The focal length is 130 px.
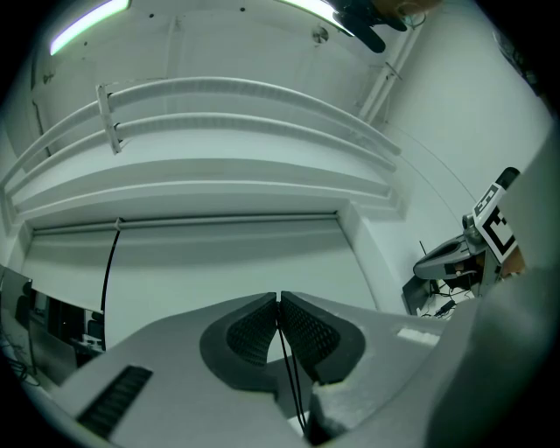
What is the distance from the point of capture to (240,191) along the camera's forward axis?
0.757m

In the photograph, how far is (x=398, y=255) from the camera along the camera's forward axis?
0.848 metres

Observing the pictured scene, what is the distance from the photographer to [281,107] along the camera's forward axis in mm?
1429

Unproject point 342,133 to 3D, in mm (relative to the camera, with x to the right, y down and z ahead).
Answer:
(1086, -1591, 1885)

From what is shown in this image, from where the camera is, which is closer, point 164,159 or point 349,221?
point 164,159

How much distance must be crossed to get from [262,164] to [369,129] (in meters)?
0.864

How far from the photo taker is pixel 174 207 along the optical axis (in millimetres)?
688

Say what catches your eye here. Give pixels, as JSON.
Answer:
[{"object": "drawstrings", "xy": [289, 367]}]

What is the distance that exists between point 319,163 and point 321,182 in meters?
0.172

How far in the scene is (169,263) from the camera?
596 millimetres

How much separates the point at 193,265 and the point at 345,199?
1.209 metres

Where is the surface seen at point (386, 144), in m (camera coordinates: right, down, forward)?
(0.948, -0.719, 0.877)

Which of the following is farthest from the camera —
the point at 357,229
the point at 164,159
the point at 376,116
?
the point at 376,116

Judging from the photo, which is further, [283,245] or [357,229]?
[357,229]

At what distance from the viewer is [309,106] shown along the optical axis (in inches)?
23.31

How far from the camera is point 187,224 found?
759 mm

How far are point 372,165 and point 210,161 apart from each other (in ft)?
6.947

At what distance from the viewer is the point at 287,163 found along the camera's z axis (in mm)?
898
